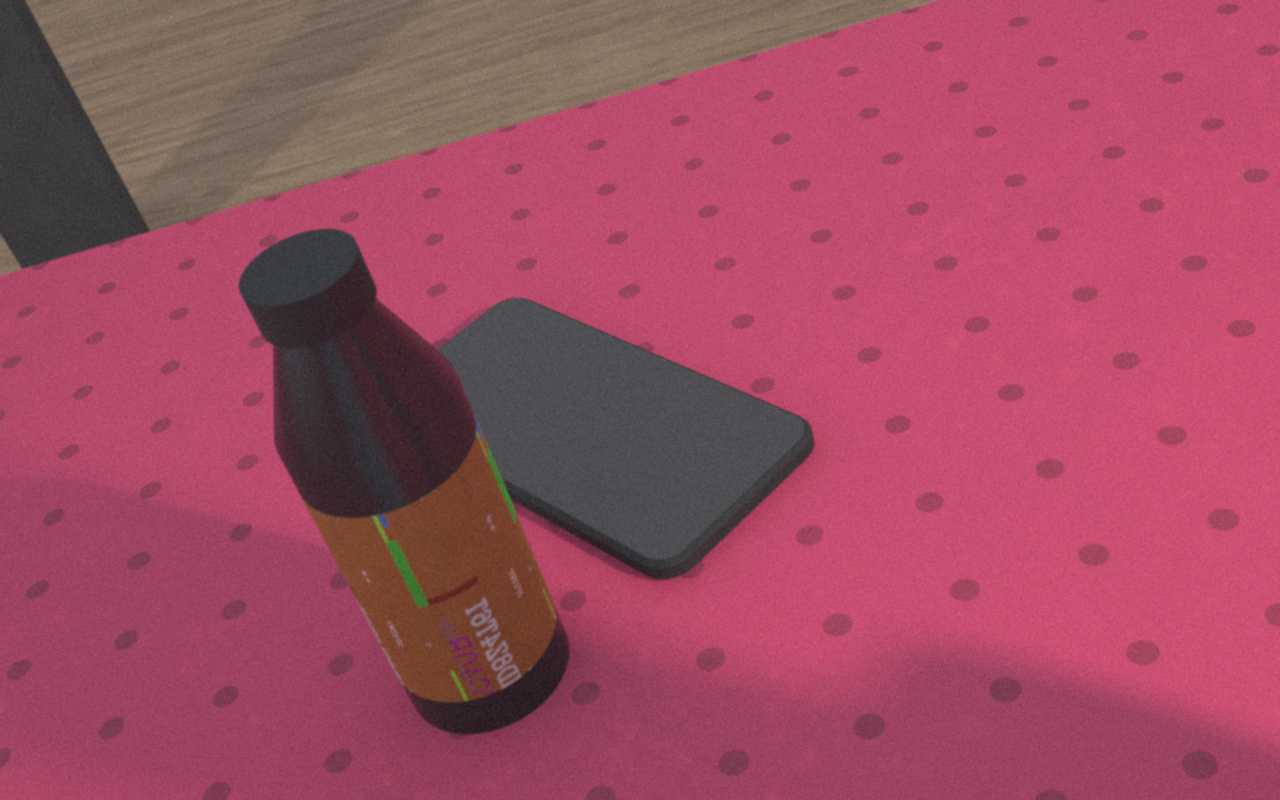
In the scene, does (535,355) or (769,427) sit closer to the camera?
(769,427)

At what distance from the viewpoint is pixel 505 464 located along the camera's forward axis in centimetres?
53.0

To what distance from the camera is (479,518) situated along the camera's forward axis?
0.42m

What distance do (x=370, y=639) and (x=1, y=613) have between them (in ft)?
0.48

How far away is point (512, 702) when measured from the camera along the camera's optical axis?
0.45 meters

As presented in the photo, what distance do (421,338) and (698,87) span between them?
33.1 centimetres

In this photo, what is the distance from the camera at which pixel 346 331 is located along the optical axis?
37.9 cm

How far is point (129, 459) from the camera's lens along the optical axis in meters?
0.60

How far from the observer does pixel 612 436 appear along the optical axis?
0.53 meters

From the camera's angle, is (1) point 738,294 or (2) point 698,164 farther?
(2) point 698,164

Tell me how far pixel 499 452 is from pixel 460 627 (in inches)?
4.53

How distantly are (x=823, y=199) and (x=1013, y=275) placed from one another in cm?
9.2

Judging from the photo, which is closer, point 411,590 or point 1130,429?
point 411,590

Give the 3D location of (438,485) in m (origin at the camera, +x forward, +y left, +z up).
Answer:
(0.402, 0.051, -0.021)

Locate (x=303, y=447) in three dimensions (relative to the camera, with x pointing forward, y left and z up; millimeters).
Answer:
(393, 83, -12)

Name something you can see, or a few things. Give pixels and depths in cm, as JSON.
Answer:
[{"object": "bottle", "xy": [403, 489], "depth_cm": 39.7}]

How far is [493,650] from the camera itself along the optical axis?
1.436 ft

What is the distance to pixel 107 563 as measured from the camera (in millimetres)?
556
